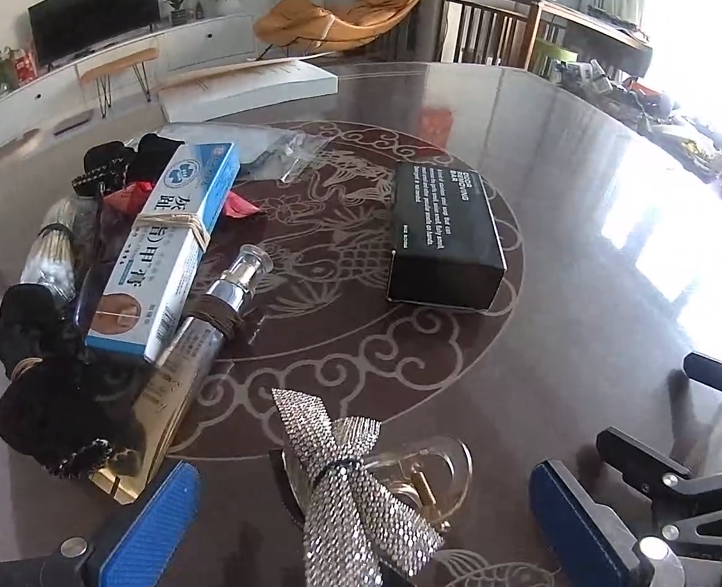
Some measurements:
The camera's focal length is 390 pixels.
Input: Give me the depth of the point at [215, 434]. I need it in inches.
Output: Maybe 6 in.
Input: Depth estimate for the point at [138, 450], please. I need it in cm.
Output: About 15 cm.
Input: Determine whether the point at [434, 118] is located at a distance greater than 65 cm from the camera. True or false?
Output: false
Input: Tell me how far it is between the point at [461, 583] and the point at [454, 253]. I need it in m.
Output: Estimated: 0.15 m.
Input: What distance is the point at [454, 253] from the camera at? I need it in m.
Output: About 0.19 m from the camera.
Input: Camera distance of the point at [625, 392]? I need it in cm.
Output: 18 cm, roughly.
